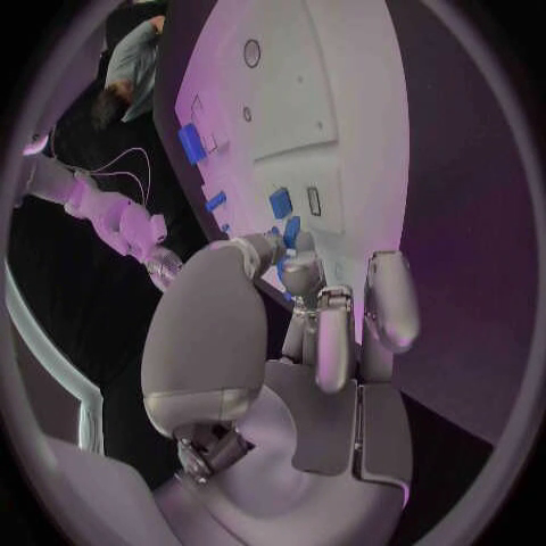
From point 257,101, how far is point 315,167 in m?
0.075

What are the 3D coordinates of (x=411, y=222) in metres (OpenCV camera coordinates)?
(0.100, -0.030, 0.085)

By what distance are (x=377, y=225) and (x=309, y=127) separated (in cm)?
8.1

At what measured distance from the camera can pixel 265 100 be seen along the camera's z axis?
103 millimetres

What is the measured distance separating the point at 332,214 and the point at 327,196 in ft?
0.047

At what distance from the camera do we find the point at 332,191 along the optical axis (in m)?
0.117

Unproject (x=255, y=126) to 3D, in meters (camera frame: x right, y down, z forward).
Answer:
(-0.020, -0.119, 0.129)

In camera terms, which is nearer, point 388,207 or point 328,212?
point 388,207

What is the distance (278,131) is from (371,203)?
0.306 feet

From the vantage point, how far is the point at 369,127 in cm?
7.3

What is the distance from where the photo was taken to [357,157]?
0.090 meters

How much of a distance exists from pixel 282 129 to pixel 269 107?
0.021m

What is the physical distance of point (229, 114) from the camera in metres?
0.145

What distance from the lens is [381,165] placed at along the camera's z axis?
0.081 meters

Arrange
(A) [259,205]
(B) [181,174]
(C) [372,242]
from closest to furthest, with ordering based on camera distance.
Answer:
(C) [372,242] < (A) [259,205] < (B) [181,174]

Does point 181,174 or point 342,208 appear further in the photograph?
point 181,174

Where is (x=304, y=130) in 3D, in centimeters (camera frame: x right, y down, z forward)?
(2.3, -9.0, 10.0)

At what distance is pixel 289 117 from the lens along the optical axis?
0.331ft

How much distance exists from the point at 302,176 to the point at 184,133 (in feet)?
0.763

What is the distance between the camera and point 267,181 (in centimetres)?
16.8

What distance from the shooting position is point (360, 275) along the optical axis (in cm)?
15.1

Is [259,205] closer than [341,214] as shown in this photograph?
No

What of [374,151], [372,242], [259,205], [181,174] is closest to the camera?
[374,151]
